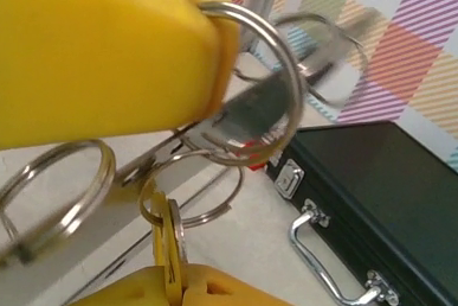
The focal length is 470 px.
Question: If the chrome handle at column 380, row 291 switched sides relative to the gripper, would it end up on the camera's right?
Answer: no

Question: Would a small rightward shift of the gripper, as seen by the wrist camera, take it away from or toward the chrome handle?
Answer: toward

